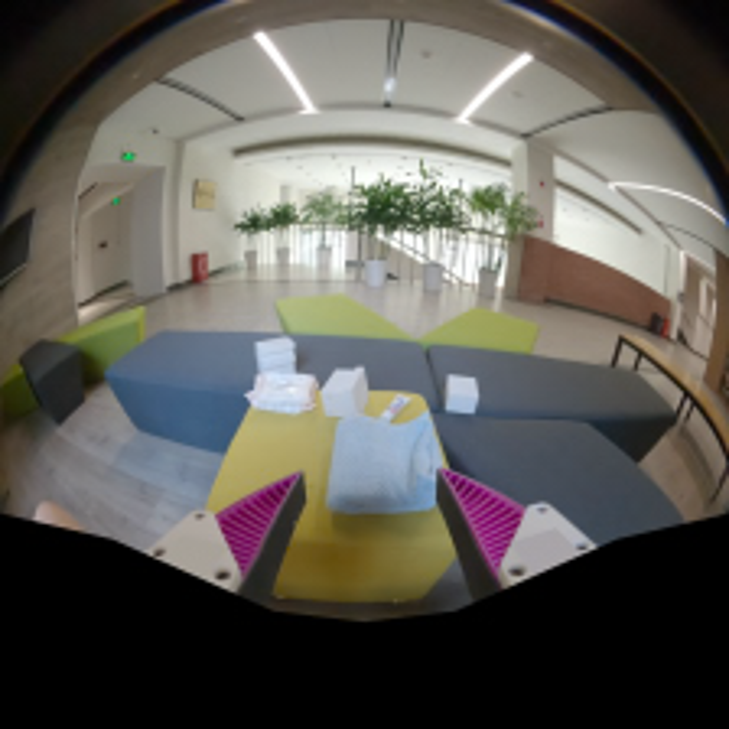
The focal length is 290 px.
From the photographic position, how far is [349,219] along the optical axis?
413.2 centimetres

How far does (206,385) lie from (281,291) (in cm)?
345.0

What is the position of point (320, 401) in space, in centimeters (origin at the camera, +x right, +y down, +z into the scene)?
(-10.4, 8.9, 65.7)

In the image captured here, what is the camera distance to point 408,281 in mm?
4844

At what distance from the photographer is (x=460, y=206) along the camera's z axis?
3673 millimetres

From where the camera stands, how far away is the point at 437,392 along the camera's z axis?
0.83 metres

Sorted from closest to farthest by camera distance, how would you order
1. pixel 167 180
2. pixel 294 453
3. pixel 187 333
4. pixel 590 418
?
pixel 294 453 → pixel 590 418 → pixel 187 333 → pixel 167 180

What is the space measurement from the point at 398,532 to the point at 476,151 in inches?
266.97

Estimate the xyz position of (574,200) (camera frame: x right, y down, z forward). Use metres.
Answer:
(5.100, -3.985, 4.508)

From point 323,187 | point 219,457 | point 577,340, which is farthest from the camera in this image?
point 323,187

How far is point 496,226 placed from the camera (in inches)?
150.57

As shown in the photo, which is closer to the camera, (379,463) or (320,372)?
(379,463)

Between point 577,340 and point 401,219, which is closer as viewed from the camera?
point 577,340

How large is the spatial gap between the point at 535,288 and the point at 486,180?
12.071 ft

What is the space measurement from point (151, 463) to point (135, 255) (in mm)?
5183

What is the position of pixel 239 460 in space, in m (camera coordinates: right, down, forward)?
(-0.236, 0.181, 0.476)

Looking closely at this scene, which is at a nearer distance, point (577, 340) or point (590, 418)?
point (590, 418)

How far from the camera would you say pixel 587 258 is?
3.77 meters

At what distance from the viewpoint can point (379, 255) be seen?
4864 mm

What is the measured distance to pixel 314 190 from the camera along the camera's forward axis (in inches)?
262.05

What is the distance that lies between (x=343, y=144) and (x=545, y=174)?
4.15 meters

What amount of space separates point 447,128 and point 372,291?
362.0 centimetres

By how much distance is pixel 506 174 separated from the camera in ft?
15.97
